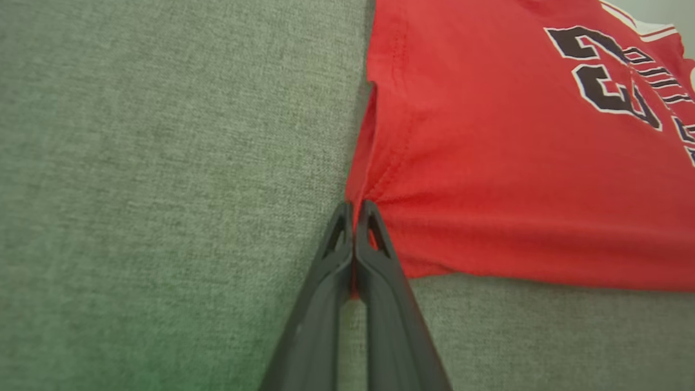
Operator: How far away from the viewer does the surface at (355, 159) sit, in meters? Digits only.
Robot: 0.116
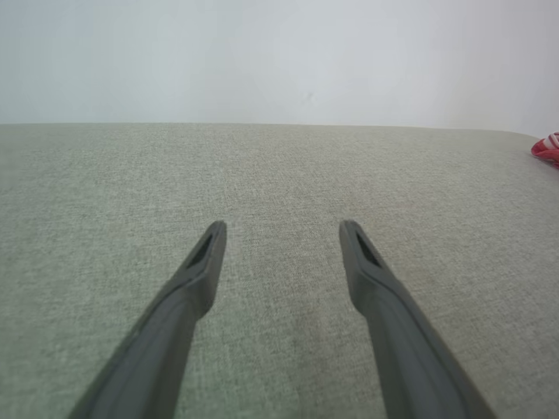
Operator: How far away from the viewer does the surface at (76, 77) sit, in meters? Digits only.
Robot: 0.395
